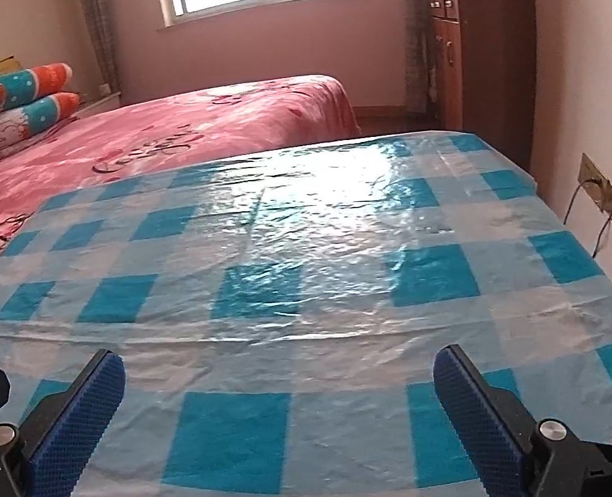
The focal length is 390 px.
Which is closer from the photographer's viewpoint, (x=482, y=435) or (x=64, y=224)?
(x=482, y=435)

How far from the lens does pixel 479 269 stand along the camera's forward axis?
0.24 m

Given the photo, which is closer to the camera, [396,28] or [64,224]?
[64,224]

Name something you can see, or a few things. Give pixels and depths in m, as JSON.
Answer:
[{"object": "glossy blue-and-white checked plastic cloth", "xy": [342, 268], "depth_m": 0.264}, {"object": "socket plate", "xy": [608, 202], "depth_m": 0.740}]

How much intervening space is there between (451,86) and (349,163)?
1.41 metres

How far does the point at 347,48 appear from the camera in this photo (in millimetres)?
2278

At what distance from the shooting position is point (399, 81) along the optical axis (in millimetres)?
2331

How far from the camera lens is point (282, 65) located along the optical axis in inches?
95.32

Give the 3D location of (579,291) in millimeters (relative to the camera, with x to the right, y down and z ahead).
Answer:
(177, 28, 202)

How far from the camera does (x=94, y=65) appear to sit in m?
2.51

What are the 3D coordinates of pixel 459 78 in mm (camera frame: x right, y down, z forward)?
(597, -646, 1292)

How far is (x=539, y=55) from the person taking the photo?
1092mm

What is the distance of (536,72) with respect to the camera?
114.9 cm

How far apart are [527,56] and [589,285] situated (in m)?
1.35

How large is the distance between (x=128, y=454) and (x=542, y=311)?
243 mm

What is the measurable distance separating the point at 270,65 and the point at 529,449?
8.906 feet

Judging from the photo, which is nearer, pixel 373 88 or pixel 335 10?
pixel 335 10

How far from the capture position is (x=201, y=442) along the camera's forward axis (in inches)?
6.49
